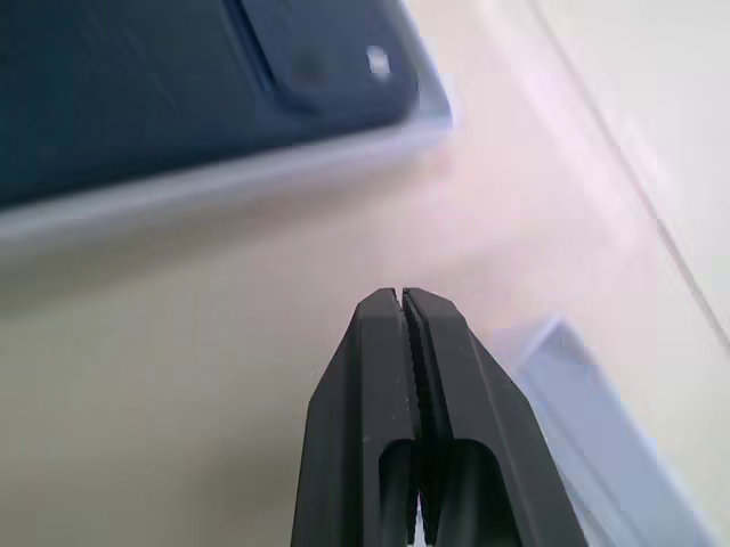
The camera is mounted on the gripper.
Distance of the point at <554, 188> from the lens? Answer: 17.4 cm
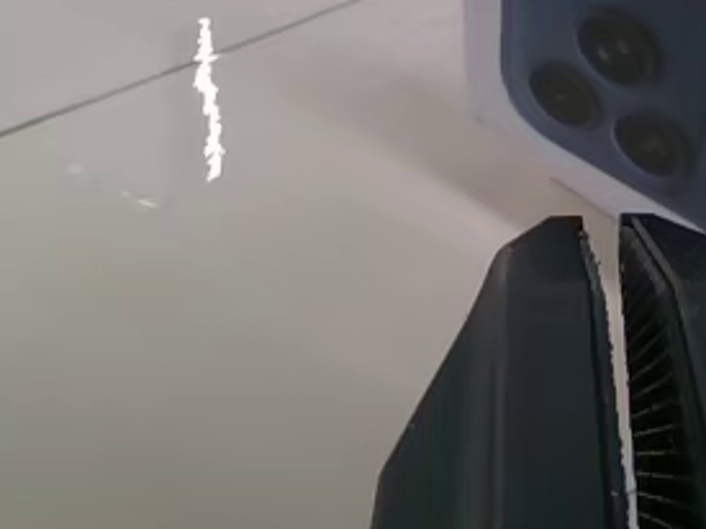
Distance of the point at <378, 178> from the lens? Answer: 24.9 cm
